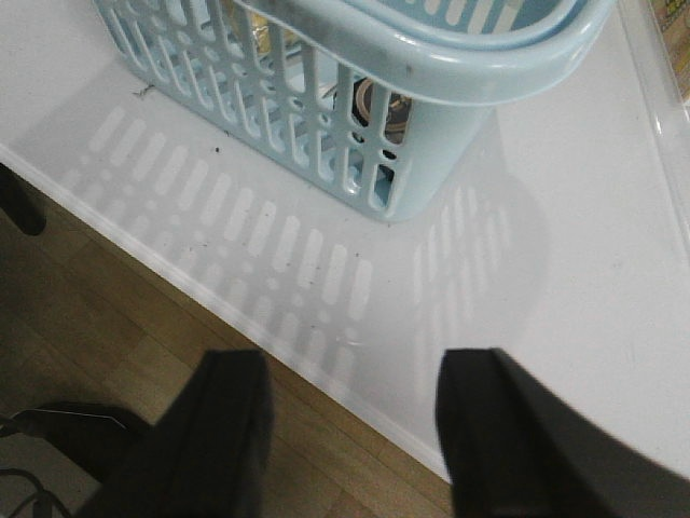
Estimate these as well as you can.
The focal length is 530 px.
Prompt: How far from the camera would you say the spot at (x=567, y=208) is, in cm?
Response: 38 cm.

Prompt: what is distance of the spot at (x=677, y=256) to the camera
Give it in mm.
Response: 376 mm.

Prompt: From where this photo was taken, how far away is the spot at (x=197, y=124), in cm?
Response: 39 cm.

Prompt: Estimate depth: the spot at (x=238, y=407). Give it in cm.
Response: 9 cm.

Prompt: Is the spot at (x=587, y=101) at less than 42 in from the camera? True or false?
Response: True.

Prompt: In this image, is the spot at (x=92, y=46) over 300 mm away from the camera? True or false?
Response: True.

